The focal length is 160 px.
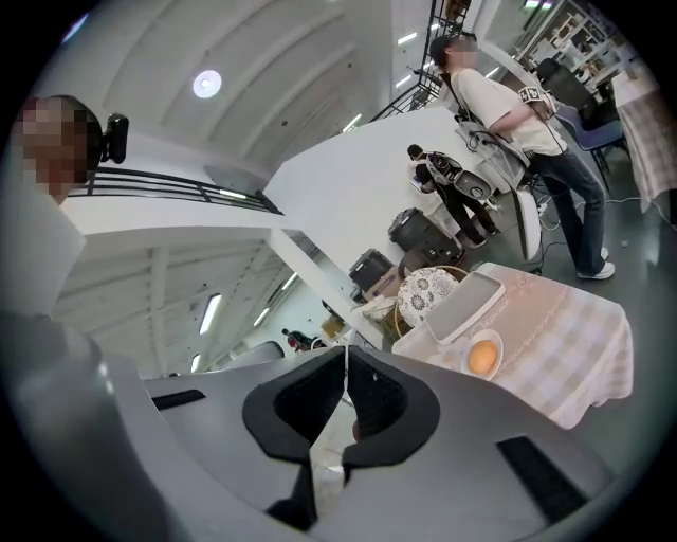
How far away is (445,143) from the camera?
208.7 centimetres

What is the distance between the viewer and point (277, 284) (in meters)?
4.669

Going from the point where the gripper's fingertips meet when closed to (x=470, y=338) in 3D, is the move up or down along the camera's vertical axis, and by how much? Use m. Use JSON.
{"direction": "down", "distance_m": 0.160}

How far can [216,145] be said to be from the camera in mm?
2687

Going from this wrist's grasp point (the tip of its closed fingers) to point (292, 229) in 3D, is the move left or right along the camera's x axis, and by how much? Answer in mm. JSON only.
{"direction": "left", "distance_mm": 881}

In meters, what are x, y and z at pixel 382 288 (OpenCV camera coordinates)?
(0.481, 0.223, 1.950)

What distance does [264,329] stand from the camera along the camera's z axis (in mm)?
5309

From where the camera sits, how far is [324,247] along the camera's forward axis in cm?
283.4

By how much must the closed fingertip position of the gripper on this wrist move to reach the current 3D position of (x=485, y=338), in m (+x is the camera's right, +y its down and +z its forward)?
(0.409, 0.140, 0.241)

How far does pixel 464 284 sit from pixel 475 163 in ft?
9.812

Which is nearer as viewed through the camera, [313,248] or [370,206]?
[370,206]

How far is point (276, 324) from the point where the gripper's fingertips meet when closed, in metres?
5.941

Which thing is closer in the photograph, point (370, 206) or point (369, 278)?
point (369, 278)

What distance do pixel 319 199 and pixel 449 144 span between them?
8.375 ft

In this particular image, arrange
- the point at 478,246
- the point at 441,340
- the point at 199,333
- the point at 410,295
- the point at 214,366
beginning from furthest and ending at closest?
1. the point at 214,366
2. the point at 199,333
3. the point at 478,246
4. the point at 410,295
5. the point at 441,340

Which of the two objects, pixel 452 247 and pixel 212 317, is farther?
pixel 212 317

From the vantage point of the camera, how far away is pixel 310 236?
2.873 m

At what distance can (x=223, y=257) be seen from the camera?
2047 millimetres

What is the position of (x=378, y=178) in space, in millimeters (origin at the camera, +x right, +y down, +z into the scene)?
(582, -1560, 2457)

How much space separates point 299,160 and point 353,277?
98.98 inches

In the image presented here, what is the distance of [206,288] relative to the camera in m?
2.105

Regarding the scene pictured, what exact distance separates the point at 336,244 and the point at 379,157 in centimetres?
170.9

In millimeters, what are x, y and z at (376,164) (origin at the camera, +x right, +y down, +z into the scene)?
(556, -1823, 2430)

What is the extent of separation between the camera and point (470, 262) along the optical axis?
1.686 m

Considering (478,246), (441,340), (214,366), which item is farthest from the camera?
(214,366)

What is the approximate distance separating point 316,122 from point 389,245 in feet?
17.239

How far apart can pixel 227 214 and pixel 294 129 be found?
466.1 centimetres
